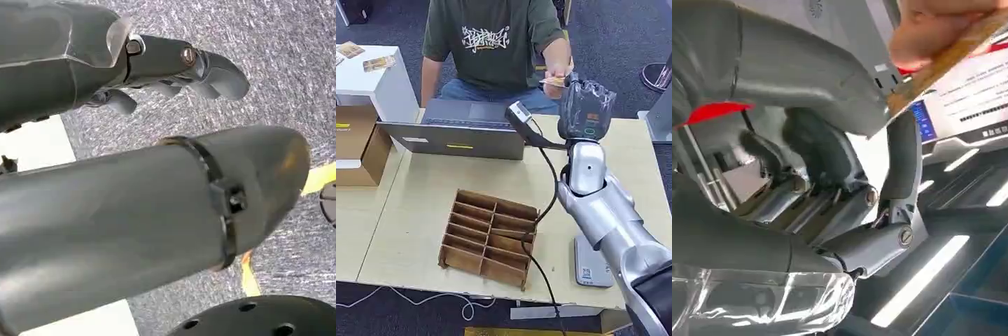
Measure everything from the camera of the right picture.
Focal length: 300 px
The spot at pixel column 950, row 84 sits 916 cm from the camera.
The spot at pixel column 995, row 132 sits 855 cm from the camera.
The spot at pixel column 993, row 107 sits 855 cm from the camera.
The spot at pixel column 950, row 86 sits 919 cm from the camera.
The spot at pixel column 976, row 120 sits 896 cm from the camera.
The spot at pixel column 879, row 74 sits 131 cm from the camera.
